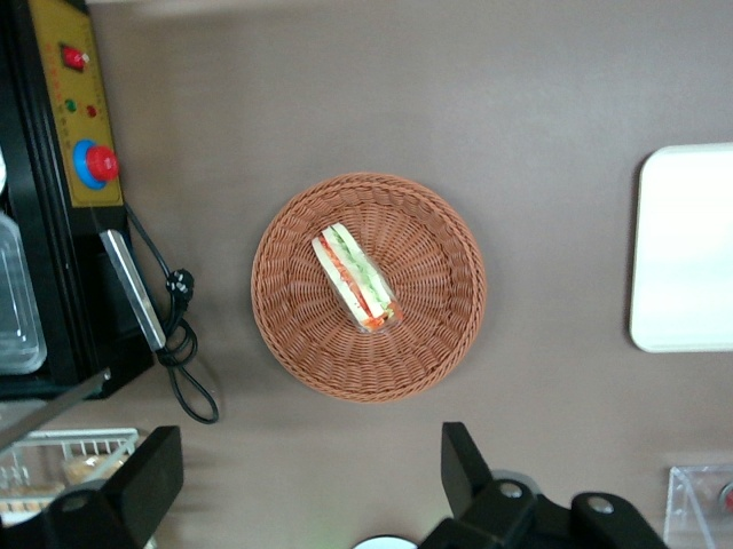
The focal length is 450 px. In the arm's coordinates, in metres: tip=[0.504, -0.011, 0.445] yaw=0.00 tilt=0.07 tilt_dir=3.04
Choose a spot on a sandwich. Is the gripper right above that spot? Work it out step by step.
Sandwich: at (357, 278)
Where the gripper would land: (378, 276)
Gap right in the image ~ -0.024 m
Gap up in the image ~ -0.001 m
Image right, in the arm's axes = (cos(yaw), sin(yaw)) = (cos(0.00), sin(0.00)) = (1.000, 0.000)
Image up, in the arm's axes = (-sin(yaw), cos(yaw)) = (0.000, 1.000)
Move = gap right * image right + gap up * image up = -0.024 * (1.000, 0.000) + (-0.001) * (0.000, 1.000) = (-0.024, -0.001) m
Target = tip + move = (0.504, -0.011) + (-0.024, -0.001) = (0.480, -0.012) m
Length of the move = sqrt((-0.024)**2 + (-0.001)**2) = 0.024 m
Lined up (within 0.02 m)? 0.024 >= 0.02, so no
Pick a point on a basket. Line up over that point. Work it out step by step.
Basket: at (441, 332)
Where the gripper would land: (378, 276)
Gap right in the image ~ 0.079 m
Gap up in the image ~ -0.085 m
Image right, in the arm's axes = (cos(yaw), sin(yaw)) = (cos(0.00), sin(0.00)) = (1.000, 0.000)
Image up, in the arm's axes = (-sin(yaw), cos(yaw)) = (0.000, 1.000)
Move = gap right * image right + gap up * image up = 0.079 * (1.000, 0.000) + (-0.085) * (0.000, 1.000) = (0.079, -0.085) m
Target = tip + move = (0.504, -0.011) + (0.079, -0.085) = (0.583, -0.096) m
Length of the move = sqrt(0.079**2 + (-0.085)**2) = 0.116 m
Lined up before moving (within 0.02 m)? 0.116 >= 0.02, so no
